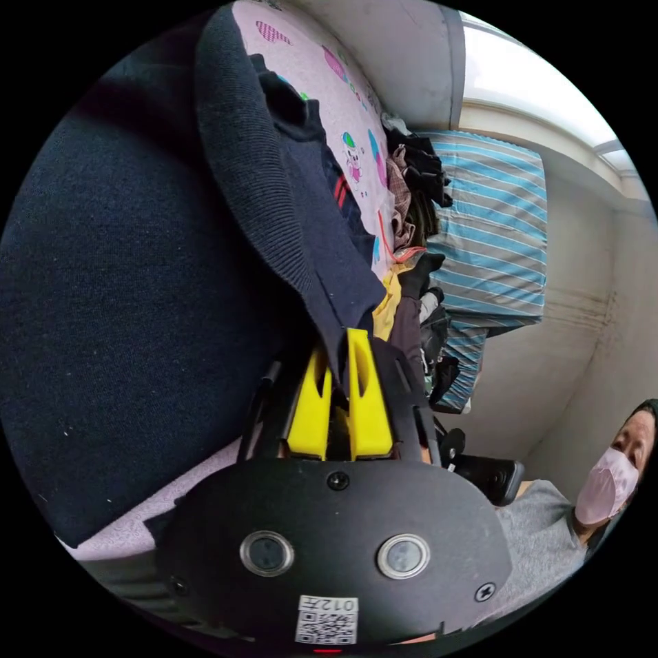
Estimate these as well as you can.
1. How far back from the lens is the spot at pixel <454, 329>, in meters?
1.502 meters from the camera.
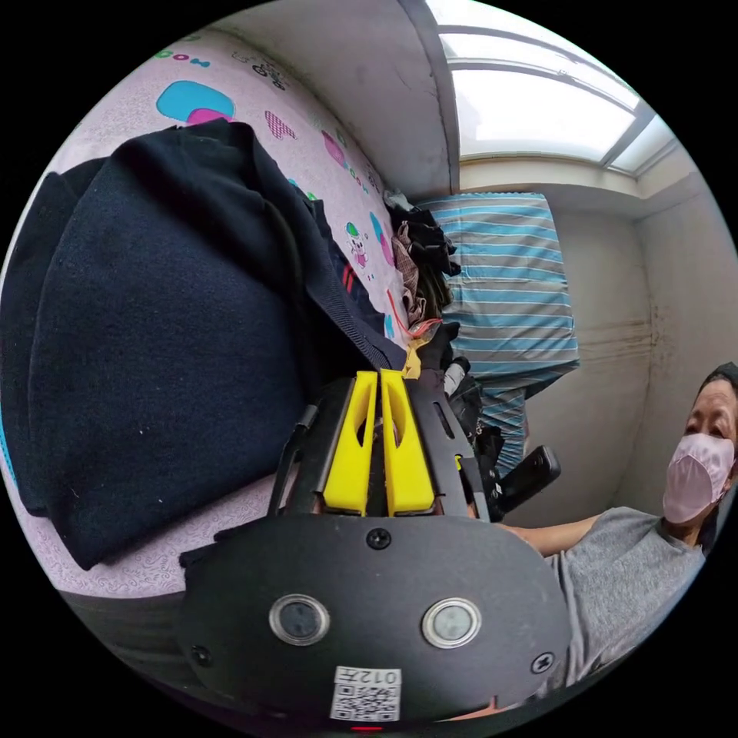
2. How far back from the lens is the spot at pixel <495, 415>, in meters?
1.686 meters from the camera.
